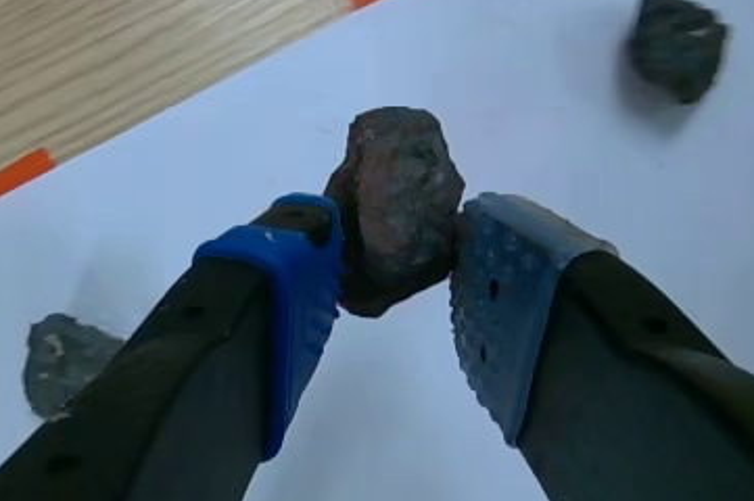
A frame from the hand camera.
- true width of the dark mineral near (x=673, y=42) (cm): 2.1
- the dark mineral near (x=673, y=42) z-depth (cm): 18.5
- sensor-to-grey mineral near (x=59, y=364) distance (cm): 17.4
